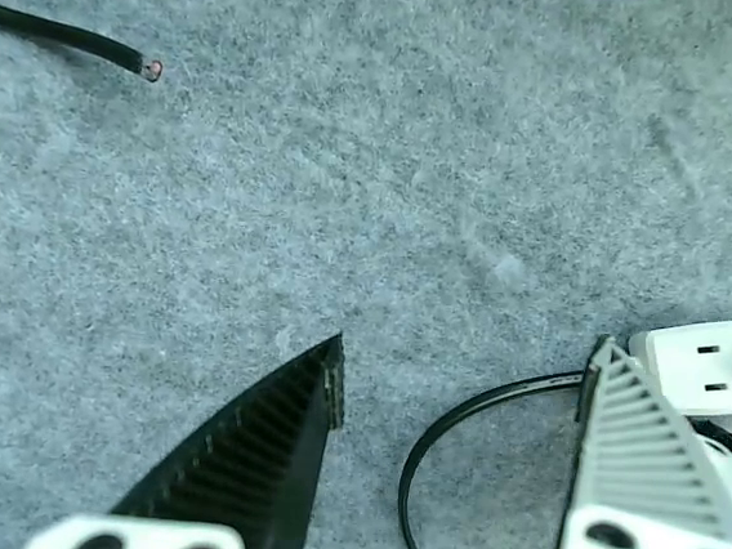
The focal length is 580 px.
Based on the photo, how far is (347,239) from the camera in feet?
0.611

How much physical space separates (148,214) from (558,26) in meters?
0.135

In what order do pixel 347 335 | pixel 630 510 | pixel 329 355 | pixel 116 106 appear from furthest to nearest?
pixel 347 335 > pixel 116 106 > pixel 329 355 > pixel 630 510

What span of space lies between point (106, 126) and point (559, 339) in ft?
0.526

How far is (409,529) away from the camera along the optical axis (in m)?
0.221

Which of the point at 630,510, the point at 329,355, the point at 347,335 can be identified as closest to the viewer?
the point at 630,510

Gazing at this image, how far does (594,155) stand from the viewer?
18.2 cm

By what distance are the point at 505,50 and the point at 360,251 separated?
75 mm

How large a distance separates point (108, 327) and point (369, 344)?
0.279 ft

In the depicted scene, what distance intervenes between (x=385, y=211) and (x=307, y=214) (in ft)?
0.081

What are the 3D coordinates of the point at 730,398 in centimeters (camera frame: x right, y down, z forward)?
(11.1, 3.8, 17.7)

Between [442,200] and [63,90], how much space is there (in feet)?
0.380

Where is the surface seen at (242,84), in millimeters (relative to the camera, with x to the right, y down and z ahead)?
(-36, -55, 171)

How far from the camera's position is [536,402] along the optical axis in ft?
0.684

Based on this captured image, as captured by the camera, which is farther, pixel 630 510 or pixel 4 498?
pixel 4 498

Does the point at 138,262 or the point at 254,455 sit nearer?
the point at 254,455

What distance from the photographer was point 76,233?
0.182m

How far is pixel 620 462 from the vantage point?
9.0cm

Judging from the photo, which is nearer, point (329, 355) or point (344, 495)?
point (329, 355)

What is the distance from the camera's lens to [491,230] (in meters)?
0.188

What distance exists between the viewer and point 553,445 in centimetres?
21.4

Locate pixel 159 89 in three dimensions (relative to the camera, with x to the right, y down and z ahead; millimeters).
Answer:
(-60, -54, 170)

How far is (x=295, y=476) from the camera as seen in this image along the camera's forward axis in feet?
0.327
